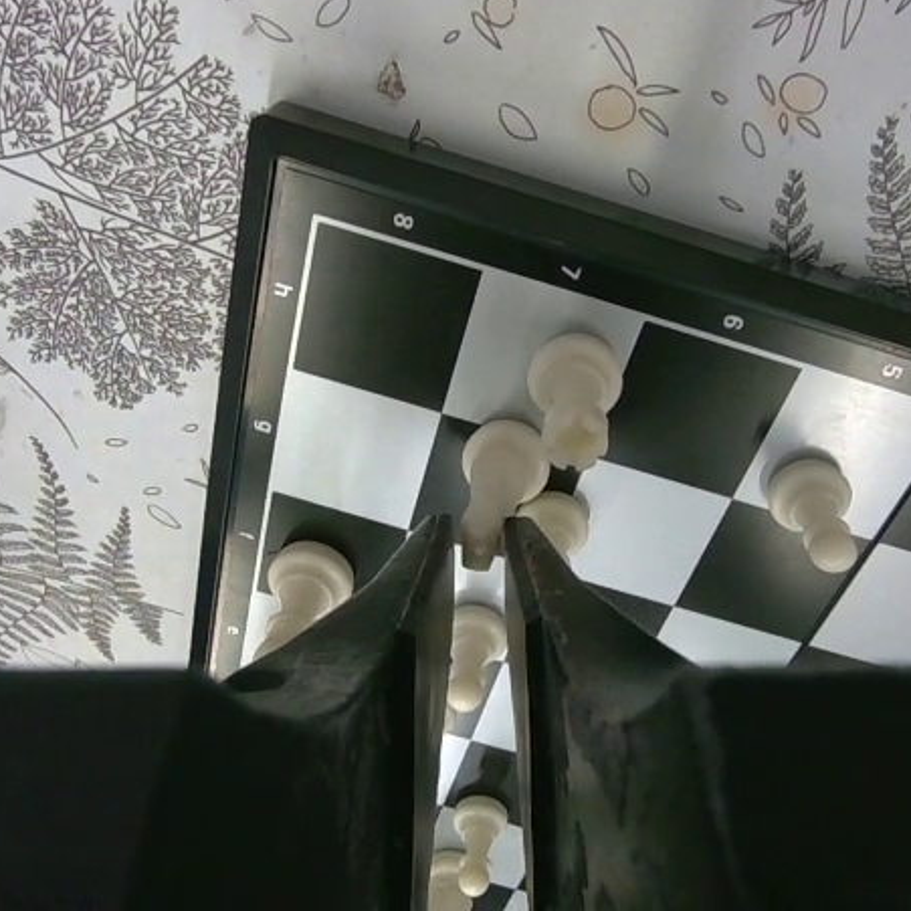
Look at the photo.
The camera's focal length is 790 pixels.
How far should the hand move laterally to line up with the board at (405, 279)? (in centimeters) left by 1.3 cm
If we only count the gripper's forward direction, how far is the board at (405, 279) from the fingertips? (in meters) 0.037 m
